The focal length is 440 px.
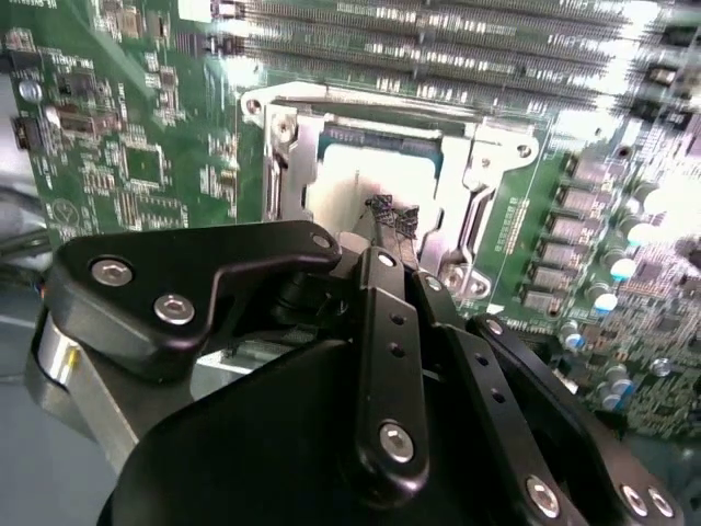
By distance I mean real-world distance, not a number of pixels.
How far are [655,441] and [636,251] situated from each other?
0.103 metres

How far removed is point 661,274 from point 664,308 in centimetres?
1.6

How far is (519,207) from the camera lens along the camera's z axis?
15.6 centimetres

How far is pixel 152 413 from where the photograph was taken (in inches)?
2.57

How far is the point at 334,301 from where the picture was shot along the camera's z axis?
11.3cm

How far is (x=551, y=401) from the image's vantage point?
9.6cm

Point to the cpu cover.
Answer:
(496,164)

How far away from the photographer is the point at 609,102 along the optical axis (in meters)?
0.134

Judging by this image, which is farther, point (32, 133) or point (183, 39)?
point (32, 133)

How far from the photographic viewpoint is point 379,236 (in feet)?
0.452

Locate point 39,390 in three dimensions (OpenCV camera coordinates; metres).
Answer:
(-0.056, 0.024, 0.078)

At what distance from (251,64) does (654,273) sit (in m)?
0.163

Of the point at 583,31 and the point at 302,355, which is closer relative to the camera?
the point at 302,355

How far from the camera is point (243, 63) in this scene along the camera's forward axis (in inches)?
5.74

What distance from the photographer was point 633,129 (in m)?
0.138

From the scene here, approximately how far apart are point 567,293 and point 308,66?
12.8 cm

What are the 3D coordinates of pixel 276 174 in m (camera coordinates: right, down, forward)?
(-0.026, -0.031, 0.158)

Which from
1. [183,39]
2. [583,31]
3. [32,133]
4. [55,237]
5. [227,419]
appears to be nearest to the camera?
[227,419]
